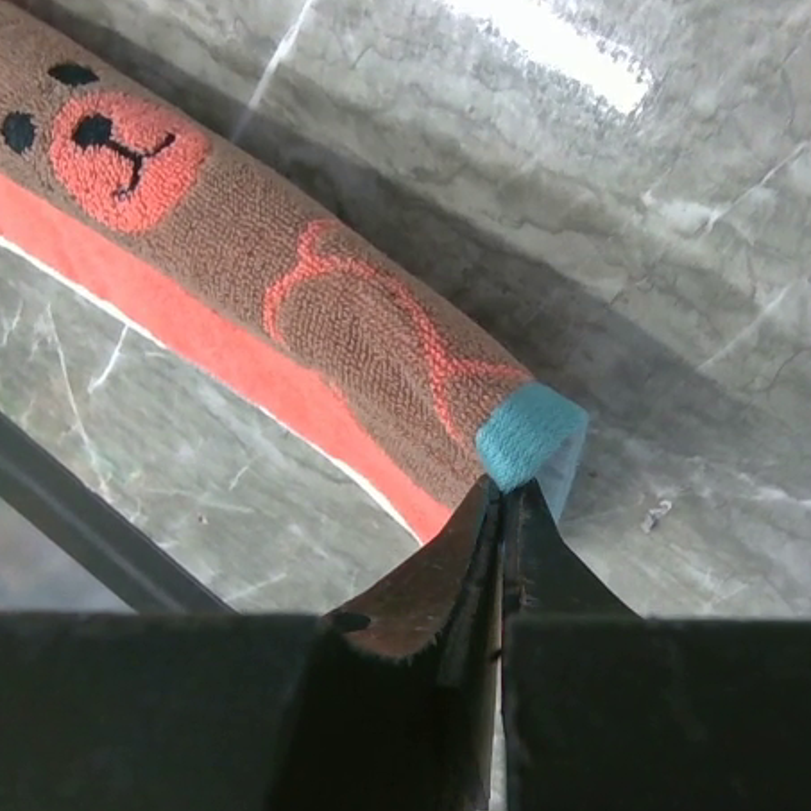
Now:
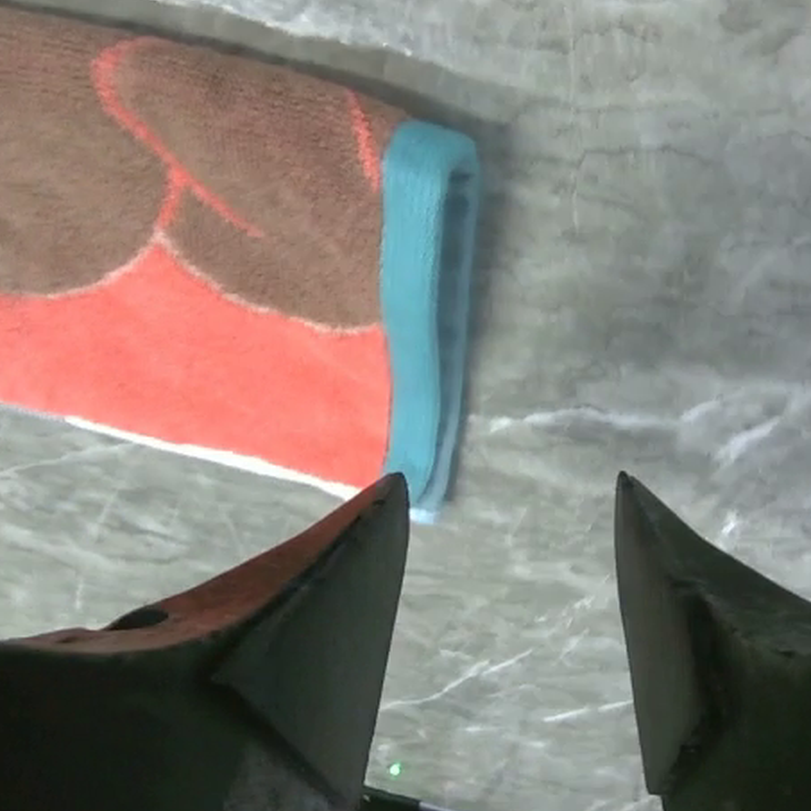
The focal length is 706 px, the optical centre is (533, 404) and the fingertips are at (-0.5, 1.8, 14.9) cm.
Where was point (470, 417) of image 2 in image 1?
[740, 475]
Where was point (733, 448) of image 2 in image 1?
out of view
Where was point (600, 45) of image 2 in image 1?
out of view
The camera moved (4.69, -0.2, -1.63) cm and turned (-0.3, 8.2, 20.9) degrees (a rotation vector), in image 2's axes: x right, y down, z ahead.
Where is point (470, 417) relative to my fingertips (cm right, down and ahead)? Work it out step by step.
Match in image 1: (740, 475)
Lens distortion: small
With the camera's turn undone = (740, 475) rotated by (0.3, -8.2, -20.9) degrees = (647, 411)
Disparity in x = 647 - 470 = 177 px
Pixels from centre = 647 - 533 = 114 px
Depth = (focal length * move right - pixels from centre * move ahead) / disparity = (706 * 4.69 - 114 * (-1.63)) / 177 = (3311.14 - (-185.82)) / 177 = 3496.96 / 177 = 19.8 cm
Right of the camera = (x - centre x) * depth / focal length = (470 - 533) * 19.8 / 706 = -1.8 cm
Down from the camera = (y - centre y) * depth / focal length = (417 - 404) * 19.8 / 706 = 0.4 cm
Offset = (right, down, depth) - fingertips = (-1.8, 0.4, 19.8) - (-0.5, 1.8, 14.9) = (-1.3, -1.4, 4.9) cm
Between the fingers? no
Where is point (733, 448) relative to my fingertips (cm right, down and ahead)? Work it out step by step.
Match in image 1: out of view, so can't triangulate
Depth by eye ~ 18.9 cm
Right of the camera = (x - centre x) * depth / focal length = (733 - 533) * 18.9 / 706 = 5.4 cm
Down from the camera = (y - centre y) * depth / focal length = (448 - 404) * 18.9 / 706 = 1.2 cm
Offset = (right, down, depth) - fingertips = (5.4, 1.2, 18.9) - (-0.5, 1.8, 14.9) = (5.9, -0.6, 4.0) cm
Between the fingers? no
